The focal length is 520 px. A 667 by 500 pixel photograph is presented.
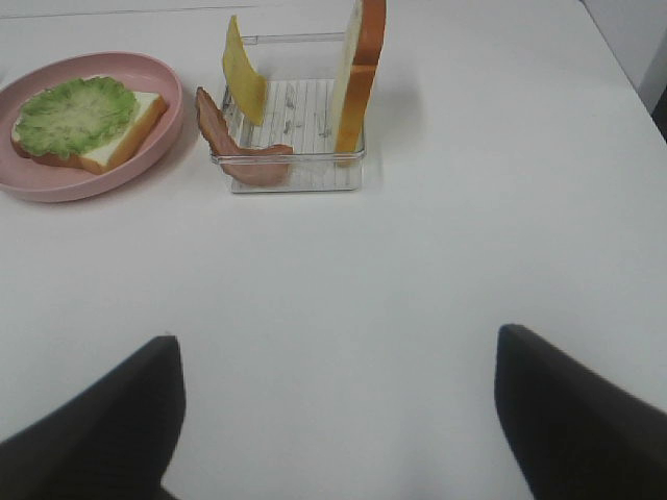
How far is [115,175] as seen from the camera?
465 mm

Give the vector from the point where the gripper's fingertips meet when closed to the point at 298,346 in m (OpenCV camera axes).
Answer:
(-0.026, 0.053, 0.257)

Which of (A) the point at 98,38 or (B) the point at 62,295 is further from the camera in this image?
(A) the point at 98,38

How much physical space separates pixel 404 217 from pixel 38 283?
0.307 metres

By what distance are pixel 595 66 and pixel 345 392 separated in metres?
0.451

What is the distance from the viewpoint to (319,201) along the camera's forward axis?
18.38 inches

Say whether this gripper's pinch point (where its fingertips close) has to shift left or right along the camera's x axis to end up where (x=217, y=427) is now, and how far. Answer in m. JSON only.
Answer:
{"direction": "left", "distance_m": 0.077}

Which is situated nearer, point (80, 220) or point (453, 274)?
point (453, 274)

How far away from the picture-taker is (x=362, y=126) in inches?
17.97

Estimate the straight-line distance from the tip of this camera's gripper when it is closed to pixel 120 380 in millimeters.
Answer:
47

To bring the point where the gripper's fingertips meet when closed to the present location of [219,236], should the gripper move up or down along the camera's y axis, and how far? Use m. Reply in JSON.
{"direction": "up", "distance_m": 0.026}

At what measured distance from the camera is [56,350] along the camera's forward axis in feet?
1.269

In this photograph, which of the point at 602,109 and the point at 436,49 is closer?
the point at 602,109

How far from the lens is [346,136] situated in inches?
18.11

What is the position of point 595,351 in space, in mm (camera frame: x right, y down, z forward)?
(181, 83, 363)

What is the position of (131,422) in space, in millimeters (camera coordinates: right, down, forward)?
(-35, 33, 92)

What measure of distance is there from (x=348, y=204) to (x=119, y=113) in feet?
0.809

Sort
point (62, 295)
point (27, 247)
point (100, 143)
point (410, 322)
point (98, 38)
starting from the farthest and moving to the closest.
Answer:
point (98, 38)
point (100, 143)
point (27, 247)
point (62, 295)
point (410, 322)

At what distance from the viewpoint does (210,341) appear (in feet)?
1.263

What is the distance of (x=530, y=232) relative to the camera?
43.1 centimetres

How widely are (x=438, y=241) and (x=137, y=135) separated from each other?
30.7cm

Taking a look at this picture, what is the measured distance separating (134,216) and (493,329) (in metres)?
0.318

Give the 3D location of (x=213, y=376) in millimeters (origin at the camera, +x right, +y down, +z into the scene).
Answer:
(-85, 103, 367)

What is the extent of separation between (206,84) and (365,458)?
432 mm

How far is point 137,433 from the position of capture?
0.307 ft

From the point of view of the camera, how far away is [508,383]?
4.45 inches

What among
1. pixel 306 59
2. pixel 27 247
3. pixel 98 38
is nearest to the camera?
pixel 27 247
